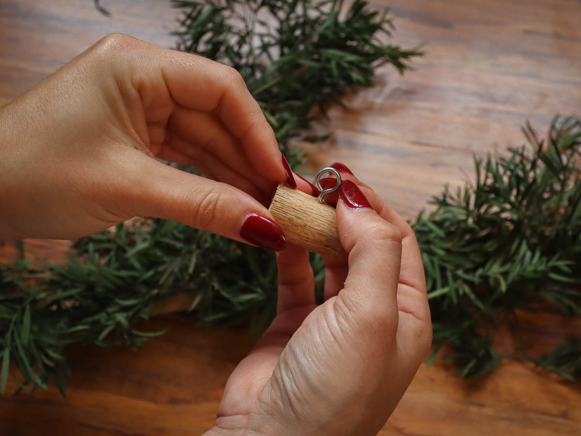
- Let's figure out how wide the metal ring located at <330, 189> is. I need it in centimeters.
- 0.9cm.
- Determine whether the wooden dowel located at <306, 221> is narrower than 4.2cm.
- Yes.
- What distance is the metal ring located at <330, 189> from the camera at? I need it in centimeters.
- 21.5cm.
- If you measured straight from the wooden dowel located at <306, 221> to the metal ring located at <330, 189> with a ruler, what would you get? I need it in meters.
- 0.016m.
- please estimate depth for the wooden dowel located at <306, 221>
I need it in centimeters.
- 20.6cm.
